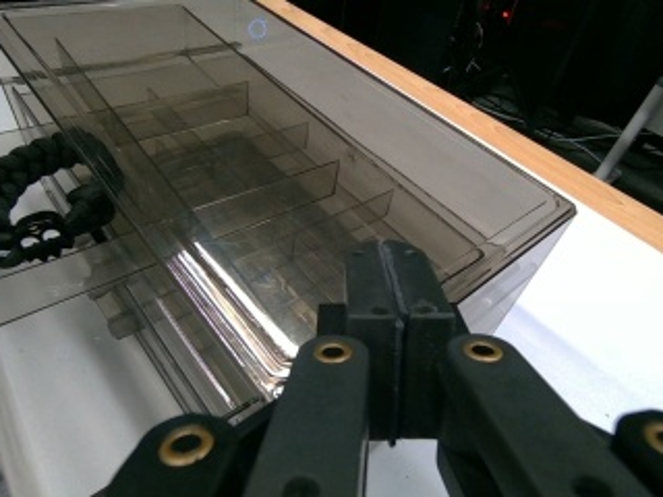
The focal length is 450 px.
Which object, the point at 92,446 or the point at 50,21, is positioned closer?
the point at 92,446

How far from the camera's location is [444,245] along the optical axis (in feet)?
0.690

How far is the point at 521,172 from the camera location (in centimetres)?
17.3

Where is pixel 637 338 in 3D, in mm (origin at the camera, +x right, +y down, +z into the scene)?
(179, 53, 256)

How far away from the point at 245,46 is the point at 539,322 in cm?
24.4

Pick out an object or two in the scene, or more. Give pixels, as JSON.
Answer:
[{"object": "smoky clear divided box", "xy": [247, 187]}]

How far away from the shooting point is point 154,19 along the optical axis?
246 mm

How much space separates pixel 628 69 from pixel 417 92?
1.642m

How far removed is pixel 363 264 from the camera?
0.327ft

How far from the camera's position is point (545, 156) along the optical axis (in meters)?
0.414

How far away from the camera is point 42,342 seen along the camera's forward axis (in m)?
0.206

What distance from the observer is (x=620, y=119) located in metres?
1.752

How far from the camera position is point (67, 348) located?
206 millimetres

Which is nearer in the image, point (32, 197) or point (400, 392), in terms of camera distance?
point (400, 392)

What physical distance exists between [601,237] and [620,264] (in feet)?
0.087

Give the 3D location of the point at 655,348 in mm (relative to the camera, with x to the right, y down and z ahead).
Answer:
(187, 58, 253)

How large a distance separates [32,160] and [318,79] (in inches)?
5.64

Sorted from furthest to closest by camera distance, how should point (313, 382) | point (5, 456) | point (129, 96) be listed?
point (129, 96), point (5, 456), point (313, 382)
